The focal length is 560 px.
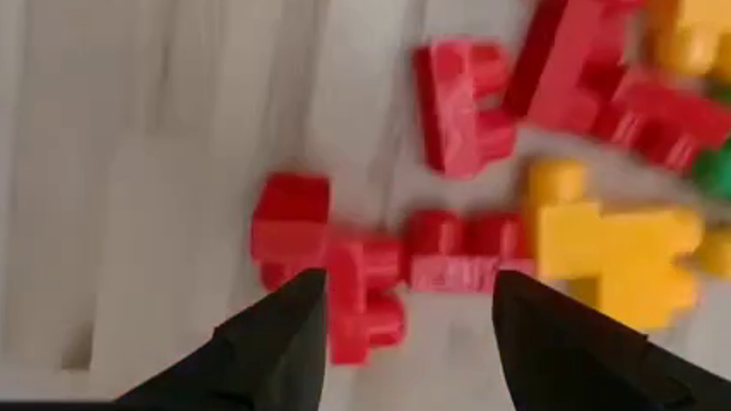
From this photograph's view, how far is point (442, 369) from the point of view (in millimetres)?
317

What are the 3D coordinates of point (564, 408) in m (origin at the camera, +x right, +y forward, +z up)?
(0.028, 0.079, -0.029)

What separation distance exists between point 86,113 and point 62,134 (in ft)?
0.052

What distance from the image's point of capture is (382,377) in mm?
315

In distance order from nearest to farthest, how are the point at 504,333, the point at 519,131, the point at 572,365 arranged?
the point at 572,365
the point at 504,333
the point at 519,131

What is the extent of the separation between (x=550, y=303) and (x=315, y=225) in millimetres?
143

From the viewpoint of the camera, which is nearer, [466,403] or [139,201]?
[139,201]

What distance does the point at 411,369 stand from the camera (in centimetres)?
31.5

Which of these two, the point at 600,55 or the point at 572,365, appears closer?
the point at 572,365

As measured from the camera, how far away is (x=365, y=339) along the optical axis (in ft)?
0.895

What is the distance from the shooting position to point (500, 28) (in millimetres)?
276

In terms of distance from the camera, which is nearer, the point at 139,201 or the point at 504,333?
the point at 504,333

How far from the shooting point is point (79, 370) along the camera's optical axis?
0.297m

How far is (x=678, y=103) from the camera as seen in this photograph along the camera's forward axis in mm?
263

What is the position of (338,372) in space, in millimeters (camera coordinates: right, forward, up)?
(-15, 311, -93)

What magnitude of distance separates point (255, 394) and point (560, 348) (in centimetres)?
4.4

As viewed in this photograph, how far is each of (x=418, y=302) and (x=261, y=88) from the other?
0.464 ft

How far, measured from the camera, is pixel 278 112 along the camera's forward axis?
0.276 metres

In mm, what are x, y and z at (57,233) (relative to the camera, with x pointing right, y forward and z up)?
(-156, 279, -14)

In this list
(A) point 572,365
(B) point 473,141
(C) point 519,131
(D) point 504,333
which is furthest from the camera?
(C) point 519,131

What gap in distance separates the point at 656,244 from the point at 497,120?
0.105 m

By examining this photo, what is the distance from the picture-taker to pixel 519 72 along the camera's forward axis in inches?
10.37

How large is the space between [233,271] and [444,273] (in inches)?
4.32
